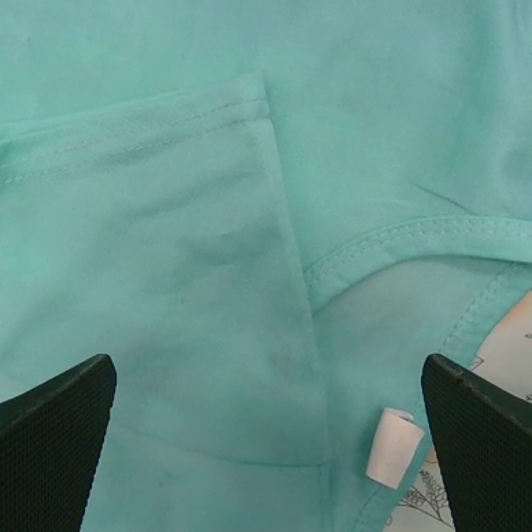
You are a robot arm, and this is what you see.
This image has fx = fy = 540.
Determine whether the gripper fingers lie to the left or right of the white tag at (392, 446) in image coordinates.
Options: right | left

left

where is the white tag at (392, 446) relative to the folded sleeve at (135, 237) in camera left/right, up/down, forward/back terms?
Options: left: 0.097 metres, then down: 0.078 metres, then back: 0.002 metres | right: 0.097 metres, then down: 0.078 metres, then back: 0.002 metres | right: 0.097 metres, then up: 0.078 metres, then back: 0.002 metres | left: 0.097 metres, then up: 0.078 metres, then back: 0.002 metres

right: 0.097 metres, then down: 0.078 metres, then back: 0.002 metres

